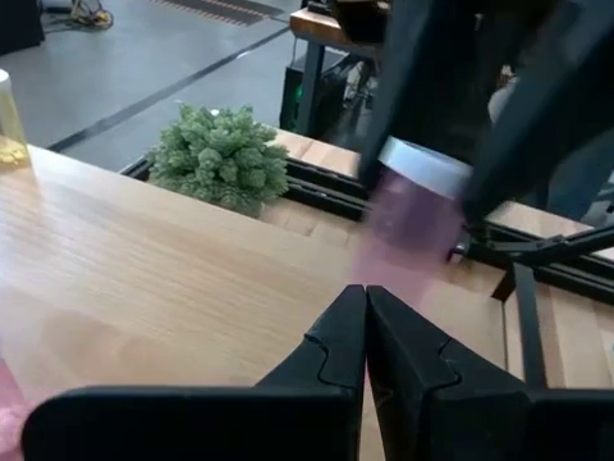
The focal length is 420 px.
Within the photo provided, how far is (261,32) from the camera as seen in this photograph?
381.5cm

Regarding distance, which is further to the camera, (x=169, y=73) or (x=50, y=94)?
(x=169, y=73)

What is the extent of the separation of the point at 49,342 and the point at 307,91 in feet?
4.94

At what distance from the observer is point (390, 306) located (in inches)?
3.50

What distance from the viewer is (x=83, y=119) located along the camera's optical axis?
88.59 inches

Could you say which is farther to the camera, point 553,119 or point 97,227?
point 97,227

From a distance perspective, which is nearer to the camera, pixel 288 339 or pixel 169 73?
pixel 288 339

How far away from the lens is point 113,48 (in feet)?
9.93

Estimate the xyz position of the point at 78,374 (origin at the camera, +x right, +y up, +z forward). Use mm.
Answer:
(-99, -63, 186)

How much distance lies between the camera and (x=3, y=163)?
0.30 meters

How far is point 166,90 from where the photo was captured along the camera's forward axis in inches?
104.54

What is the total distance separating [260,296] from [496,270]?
15.11 inches

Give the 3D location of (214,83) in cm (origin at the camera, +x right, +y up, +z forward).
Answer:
(-62.1, 98.8, 284.4)

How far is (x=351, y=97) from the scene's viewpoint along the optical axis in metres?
2.46

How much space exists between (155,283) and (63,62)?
3.10m

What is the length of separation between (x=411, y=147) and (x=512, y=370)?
6.39 inches

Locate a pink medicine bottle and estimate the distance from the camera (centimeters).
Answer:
(412, 215), 11.4 centimeters

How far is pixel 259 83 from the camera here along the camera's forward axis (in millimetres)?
2942
